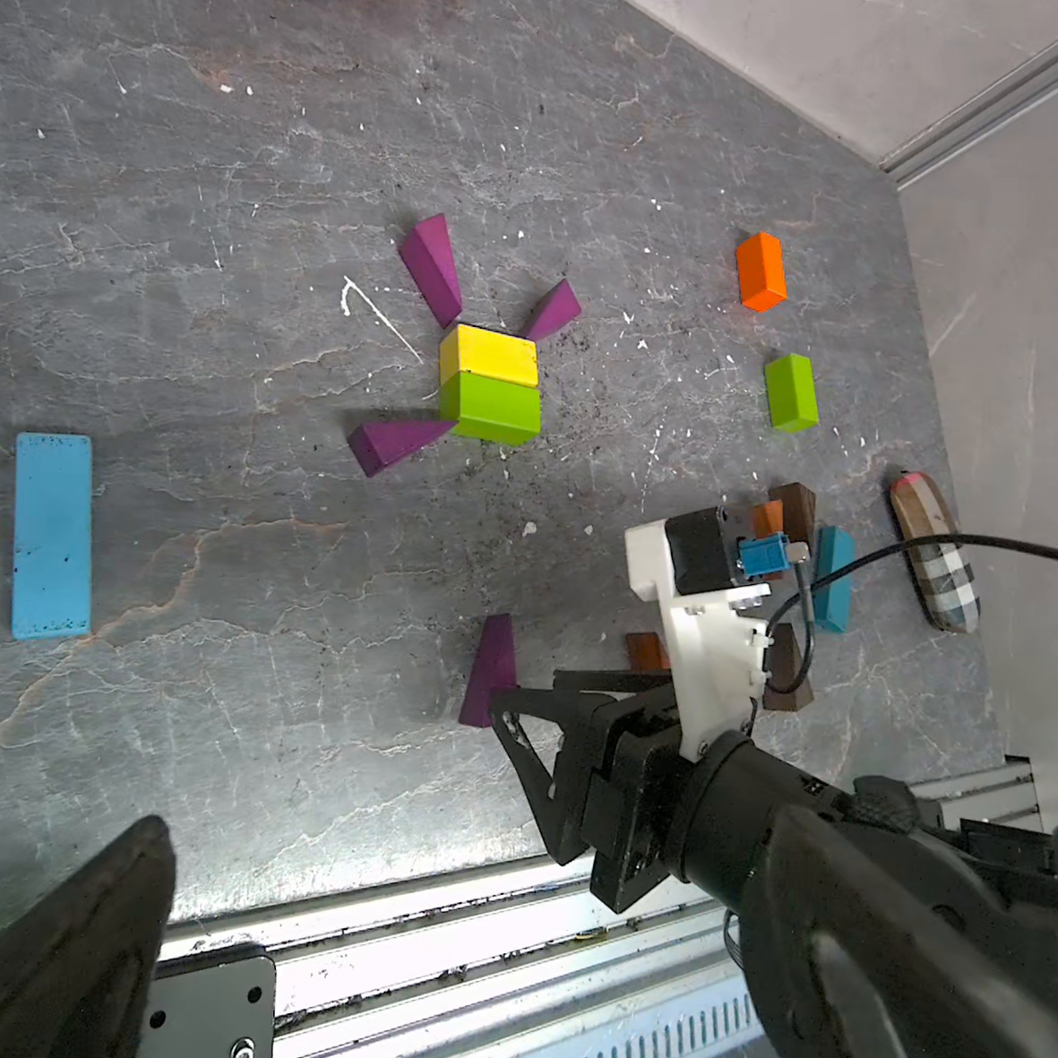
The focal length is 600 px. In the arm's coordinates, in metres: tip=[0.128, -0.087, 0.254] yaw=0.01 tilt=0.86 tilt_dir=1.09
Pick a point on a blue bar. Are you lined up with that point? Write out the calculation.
Blue bar: pixel (52, 457)
Spot straight below the gripper: (239, 740)
Offset right in the picture: about -0.094 m
Offset up in the picture: about 0.120 m
Picture right, in the arm's axes = (cos(yaw), sin(yaw)) = (cos(0.01), sin(0.01)) = (1.000, 0.010)
Picture up, in the arm's axes = (-sin(yaw), cos(yaw)) = (-0.010, 1.000)
Move = offset right * picture right + offset up * picture up = -0.094 * (1.000, 0.010) + 0.120 * (-0.010, 1.000) = (-0.095, 0.119) m
Target = tip + move = (0.128, -0.087) + (-0.095, 0.119) = (0.033, 0.032) m
Distance to move = sqrt((-0.095)^2 + 0.119^2) = 0.152 m
Lined up (within 0.02 m)? 0.152 >= 0.02, so no
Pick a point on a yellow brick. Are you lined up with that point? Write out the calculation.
Yellow brick: pixel (483, 352)
Spot straight below the gripper: (239, 740)
Offset right in the picture: about 0.121 m
Offset up in the picture: about 0.216 m
Picture right, in the arm's axes = (cos(yaw), sin(yaw)) = (cos(0.01), sin(0.01)) = (1.000, 0.010)
Picture up, in the arm's axes = (-sin(yaw), cos(yaw)) = (-0.010, 1.000)
Move = offset right * picture right + offset up * picture up = 0.121 * (1.000, 0.010) + 0.216 * (-0.010, 1.000) = (0.119, 0.217) m
Target = tip + move = (0.128, -0.087) + (0.119, 0.217) = (0.247, 0.130) m
Distance to move = sqrt(0.119^2 + 0.217^2) = 0.247 m
Lined up (within 0.02 m)? 0.247 >= 0.02, so no
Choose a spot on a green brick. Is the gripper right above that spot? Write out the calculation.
Green brick: pixel (494, 408)
Spot straight below the gripper: (239, 740)
Offset right in the picture: about 0.131 m
Offset up in the picture: about 0.182 m
Picture right, in the arm's axes = (cos(yaw), sin(yaw)) = (cos(0.01), sin(0.01)) = (1.000, 0.010)
Picture up, in the arm's axes = (-sin(yaw), cos(yaw)) = (-0.010, 1.000)
Move = offset right * picture right + offset up * picture up = 0.131 * (1.000, 0.010) + 0.182 * (-0.010, 1.000) = (0.129, 0.183) m
Target = tip + move = (0.128, -0.087) + (0.129, 0.183) = (0.257, 0.096) m
Distance to move = sqrt(0.129^2 + 0.183^2) = 0.224 m
Lined up (within 0.02 m)? 0.224 >= 0.02, so no
